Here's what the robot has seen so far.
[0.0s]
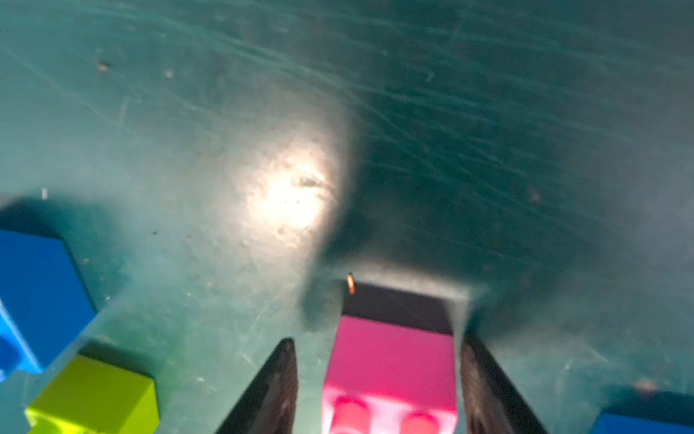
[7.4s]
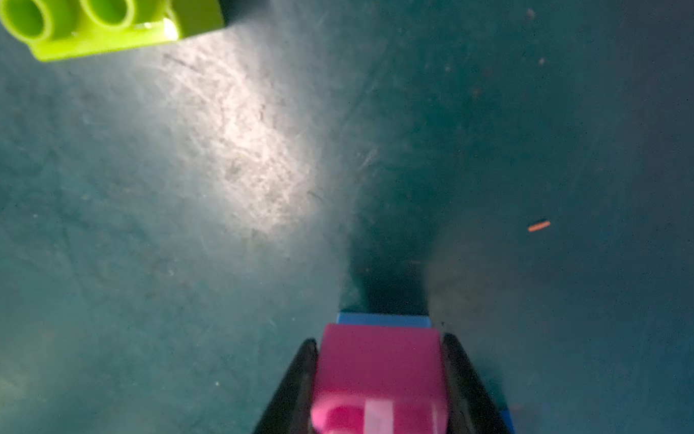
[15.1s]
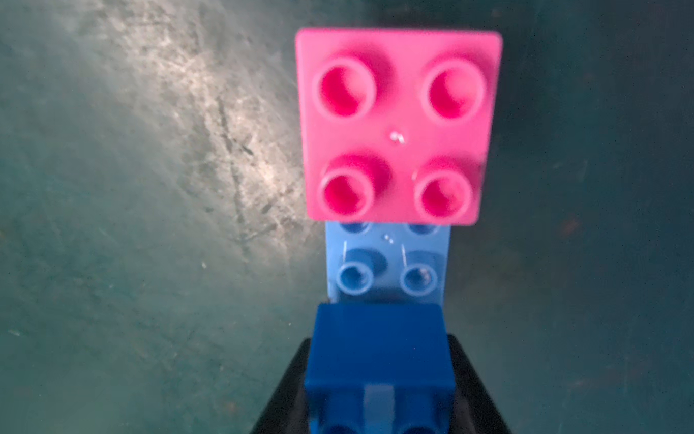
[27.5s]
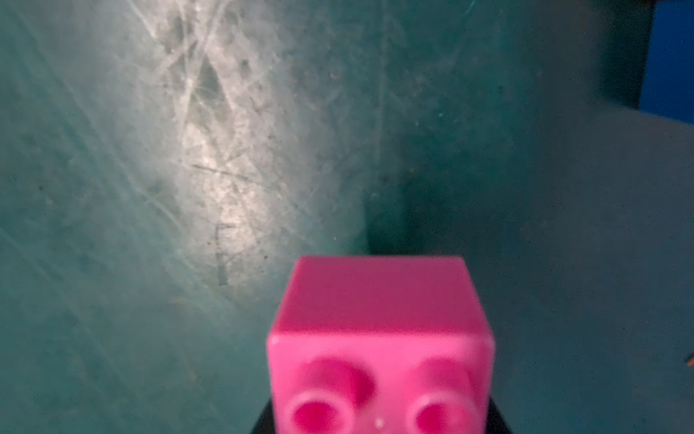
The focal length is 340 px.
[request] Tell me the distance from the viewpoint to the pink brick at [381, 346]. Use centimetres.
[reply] 6.4 cm.
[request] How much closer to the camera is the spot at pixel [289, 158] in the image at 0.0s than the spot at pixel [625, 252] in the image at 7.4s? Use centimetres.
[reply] 2.2 cm.
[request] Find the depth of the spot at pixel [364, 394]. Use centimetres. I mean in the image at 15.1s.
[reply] 7.6 cm.
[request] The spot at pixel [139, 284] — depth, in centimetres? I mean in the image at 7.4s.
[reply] 12.5 cm.
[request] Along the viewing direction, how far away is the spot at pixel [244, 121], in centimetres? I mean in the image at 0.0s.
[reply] 7.4 cm.
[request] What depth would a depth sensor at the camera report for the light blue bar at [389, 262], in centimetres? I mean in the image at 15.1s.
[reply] 8.6 cm.
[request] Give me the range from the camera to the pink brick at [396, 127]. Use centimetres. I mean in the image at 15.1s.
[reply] 5.9 cm.
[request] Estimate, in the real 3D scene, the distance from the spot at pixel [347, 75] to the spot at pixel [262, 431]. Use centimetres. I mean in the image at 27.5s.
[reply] 8.3 cm.
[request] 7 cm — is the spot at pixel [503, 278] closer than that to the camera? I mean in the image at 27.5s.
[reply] No.
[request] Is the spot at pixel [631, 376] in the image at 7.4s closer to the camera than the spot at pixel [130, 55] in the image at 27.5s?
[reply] No.
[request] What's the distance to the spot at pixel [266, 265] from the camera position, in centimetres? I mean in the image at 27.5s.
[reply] 11.7 cm.
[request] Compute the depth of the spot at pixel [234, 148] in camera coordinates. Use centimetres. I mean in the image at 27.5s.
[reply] 10.2 cm.
